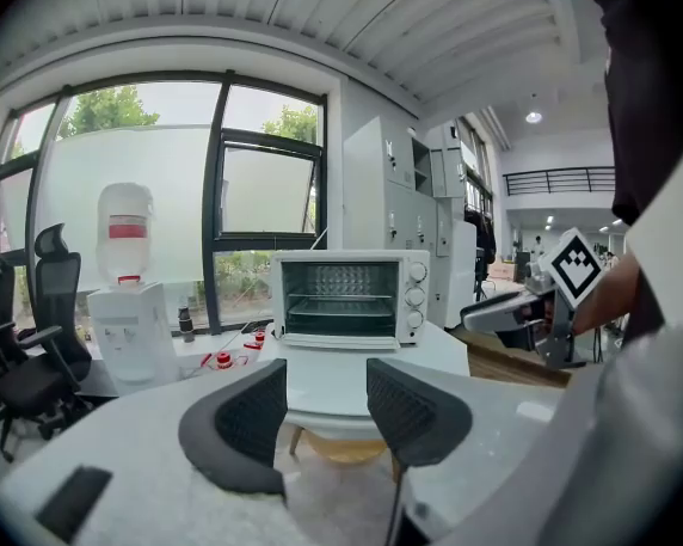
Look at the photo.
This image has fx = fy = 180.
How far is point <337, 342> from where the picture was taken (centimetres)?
47
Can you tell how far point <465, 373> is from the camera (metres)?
0.34
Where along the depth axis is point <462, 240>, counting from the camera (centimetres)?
157
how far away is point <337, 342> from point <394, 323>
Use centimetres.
17
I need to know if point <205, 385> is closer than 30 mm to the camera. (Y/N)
N
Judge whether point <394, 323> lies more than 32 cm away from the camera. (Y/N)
Y
